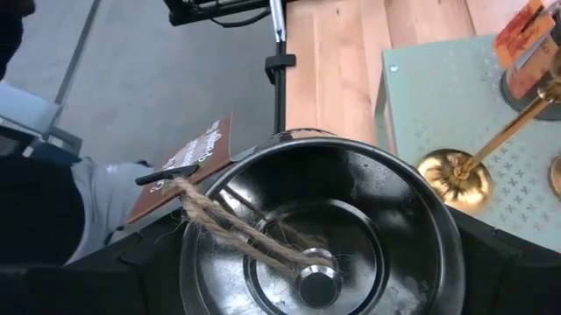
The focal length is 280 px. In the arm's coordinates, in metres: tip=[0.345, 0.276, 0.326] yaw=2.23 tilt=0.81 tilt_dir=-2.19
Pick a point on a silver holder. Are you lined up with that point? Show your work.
Silver holder: pixel (320, 236)
Spot straight below the gripper: (305, 207)
Offset right in the image ≈ 0.009 m
Offset up in the image ≈ -0.015 m
Image right, in the arm's axes = (cos(yaw), sin(yaw)) = (cos(2.23), sin(2.23)) = (-0.612, 0.790)
Image up, in the arm's axes = (-sin(yaw), cos(yaw)) = (-0.790, -0.612)
Move = offset right × image right + offset up × image up = 0.009 × (-0.612, 0.790) + (-0.015) × (-0.790, -0.612) = (0.006, 0.016) m
Goal = tip + move = (0.345, 0.276) + (0.006, 0.016) = (0.351, 0.292) m
Distance to move = √(0.006² + 0.016²) = 0.017 m
Lined up (within 0.02 m)? 0.017 < 0.02, so yes
